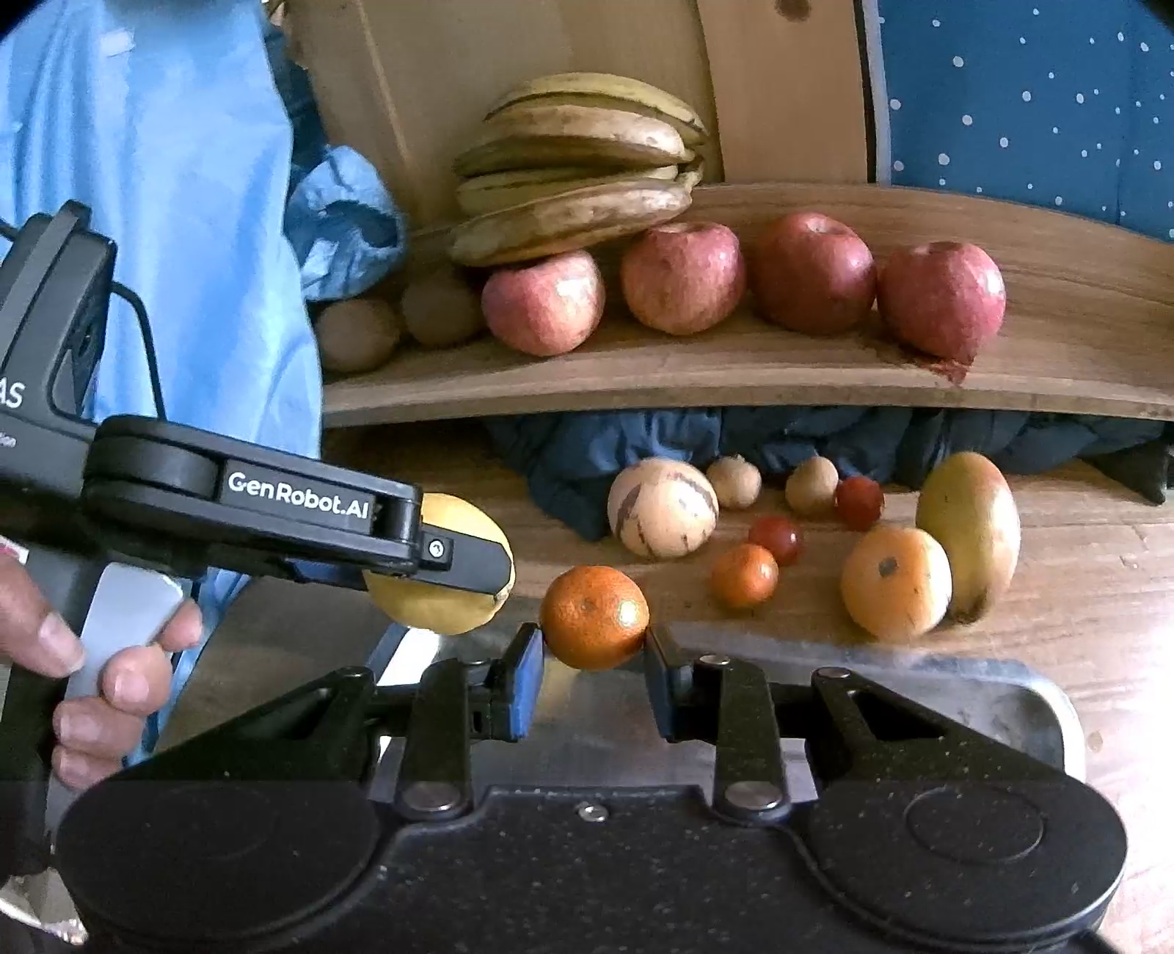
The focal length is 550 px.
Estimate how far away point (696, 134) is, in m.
0.25
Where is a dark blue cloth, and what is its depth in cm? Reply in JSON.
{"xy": [808, 437], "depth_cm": 26.9}
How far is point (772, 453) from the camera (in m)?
0.28
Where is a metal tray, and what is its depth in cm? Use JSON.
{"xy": [1013, 705], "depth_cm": 16.0}
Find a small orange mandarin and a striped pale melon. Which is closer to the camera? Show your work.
Small orange mandarin: at (595, 617), depth ~ 13.5 cm
Striped pale melon: at (662, 508), depth ~ 24.1 cm
Compare the depths: 13.5 < 24.1
Closer to the camera: small orange mandarin
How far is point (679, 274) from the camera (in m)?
0.25
